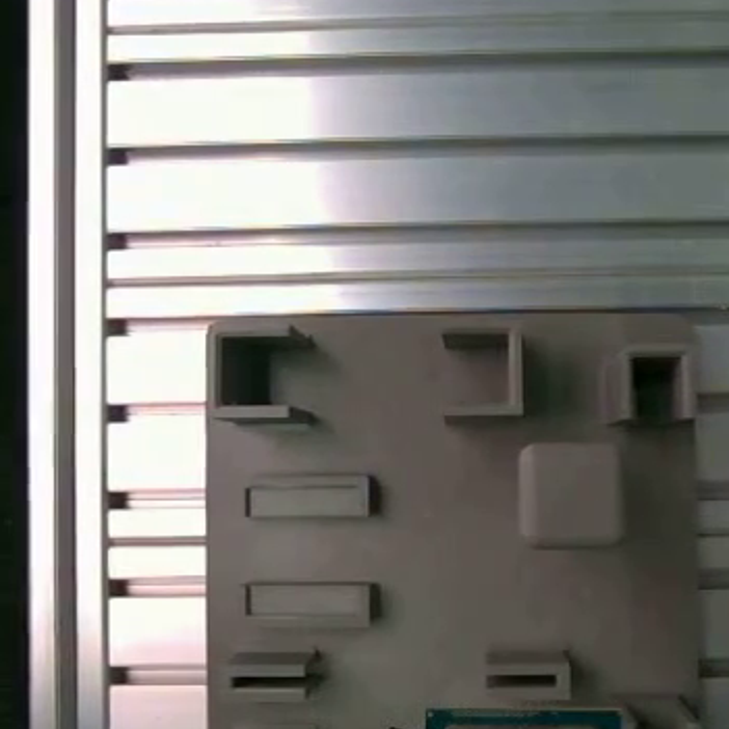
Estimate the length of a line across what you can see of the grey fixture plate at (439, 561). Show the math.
True span ≈ 21.8 cm
Opposite edges: (205, 550), (696, 547)
Span in the image = √((696 − 205)² + (550 − 547)²) = 491 px
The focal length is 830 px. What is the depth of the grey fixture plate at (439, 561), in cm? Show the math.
Depth = focal length × true span / span in the image = 830 × 21.8 / 491 = 36.9 cm
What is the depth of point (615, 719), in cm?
15.3
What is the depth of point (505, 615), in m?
0.364
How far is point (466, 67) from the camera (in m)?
0.378
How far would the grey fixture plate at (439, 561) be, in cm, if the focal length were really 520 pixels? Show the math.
Depth = focal length × true span / span in the image = 520 × 21.8 / 491 = 23.1 cm
